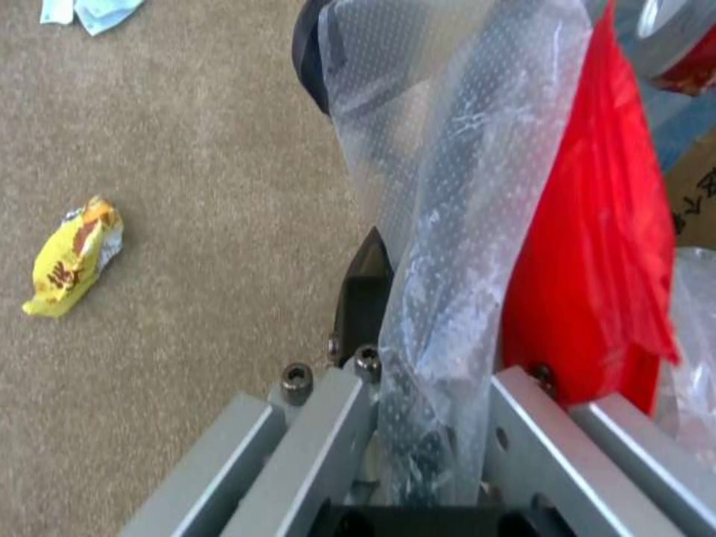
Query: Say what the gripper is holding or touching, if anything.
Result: The gripper has a clear, dotted sheet of plastic between its jaws.
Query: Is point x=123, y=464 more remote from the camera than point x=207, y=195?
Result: No
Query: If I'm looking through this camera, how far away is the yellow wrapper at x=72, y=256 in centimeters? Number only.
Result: 34.7
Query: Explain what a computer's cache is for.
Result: A cache keeps frequently used data close at hand so the computer can get to it faster.
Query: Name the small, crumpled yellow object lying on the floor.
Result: A crumpled snack wrapper
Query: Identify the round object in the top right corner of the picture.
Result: What looks like a roll of tape
